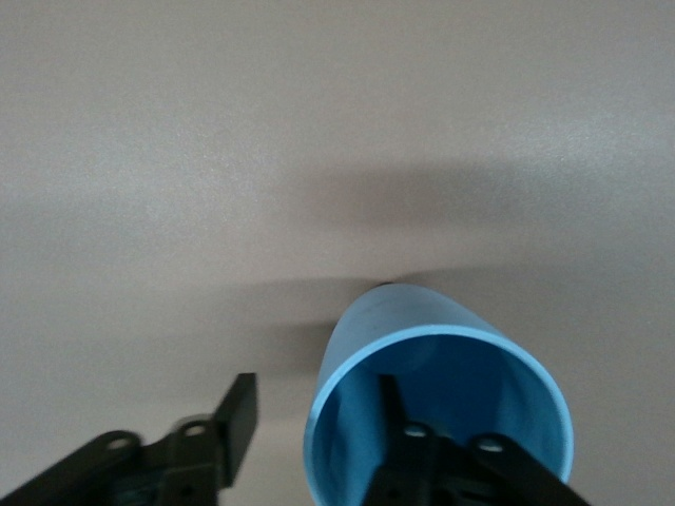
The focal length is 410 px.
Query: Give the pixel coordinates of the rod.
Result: not in frame
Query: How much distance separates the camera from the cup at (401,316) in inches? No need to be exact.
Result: ~5 inches
